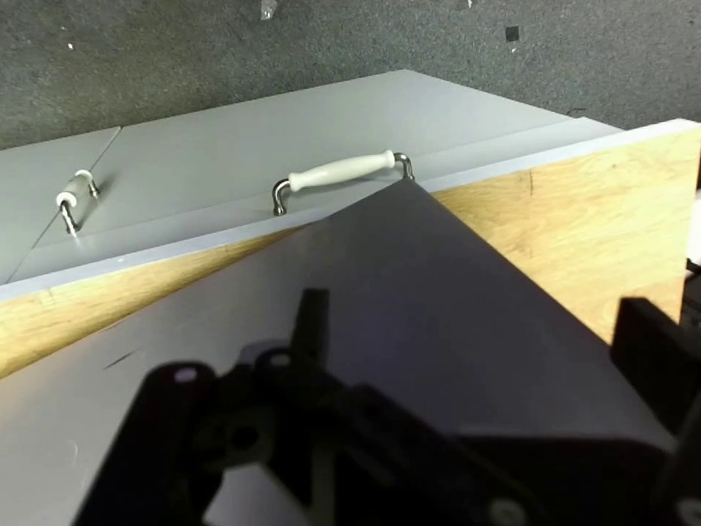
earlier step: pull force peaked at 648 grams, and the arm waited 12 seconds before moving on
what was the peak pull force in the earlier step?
648 grams
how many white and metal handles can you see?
two
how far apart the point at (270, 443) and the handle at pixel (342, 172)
37.5 cm
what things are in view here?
grey furniture fronts with handles, a light wood surface, a big grey panel, a speckled grey floor and some dark gripper parts.
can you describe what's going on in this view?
the camera is looking down past dark, blurry gripper parts at a piece of grey furniture with a light wood surface. a large grey panel sits in front of the wood, and there's speckled grey flooring at the top of the view.
